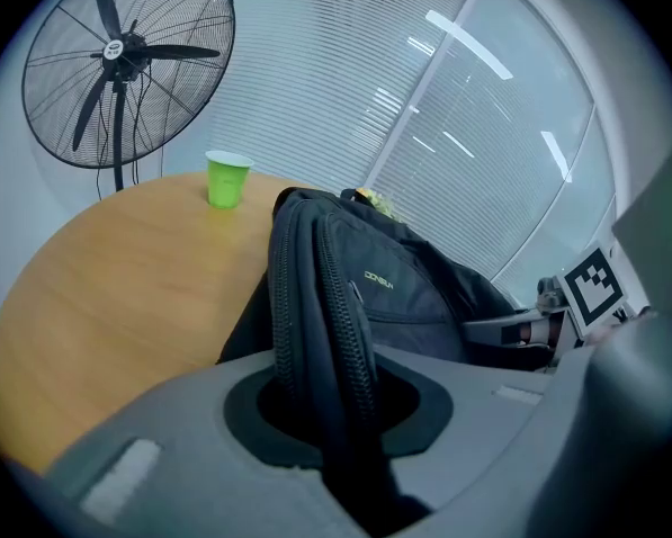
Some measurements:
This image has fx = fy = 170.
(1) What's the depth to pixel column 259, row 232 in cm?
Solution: 22.0 centimeters.
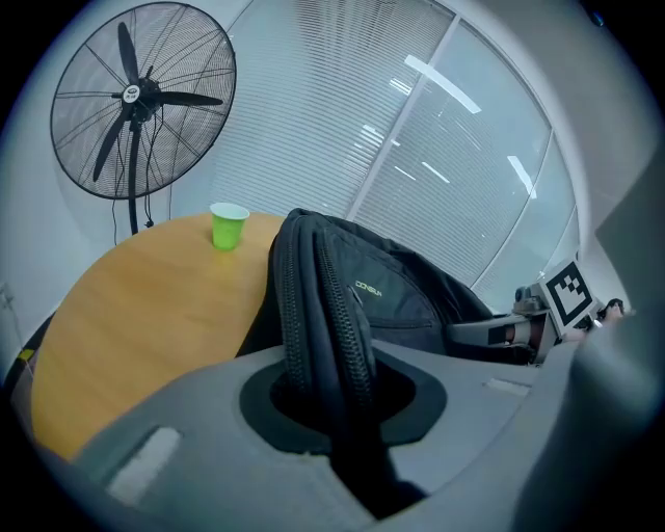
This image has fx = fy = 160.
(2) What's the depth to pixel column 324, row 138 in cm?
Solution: 58.2 centimeters.
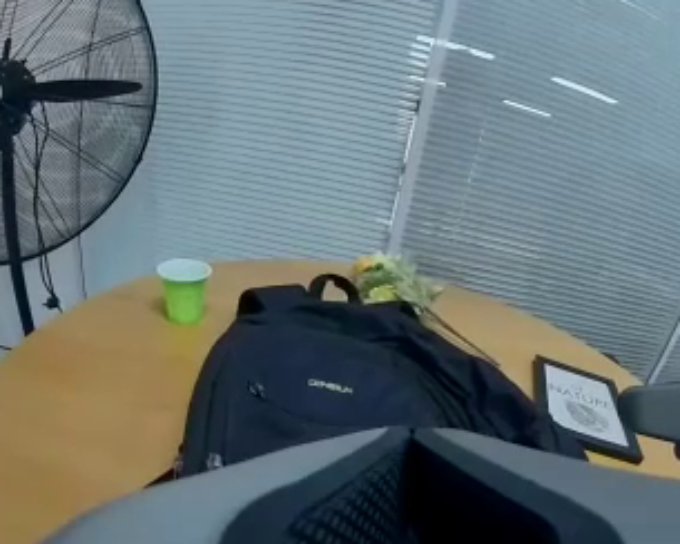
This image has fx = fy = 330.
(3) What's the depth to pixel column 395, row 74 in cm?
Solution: 77.5 centimeters.
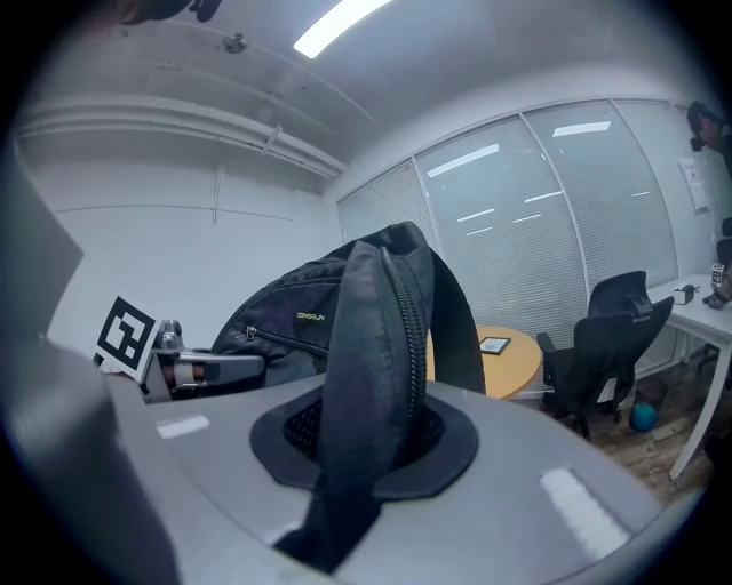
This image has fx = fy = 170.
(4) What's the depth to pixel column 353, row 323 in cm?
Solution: 8.6 centimeters.
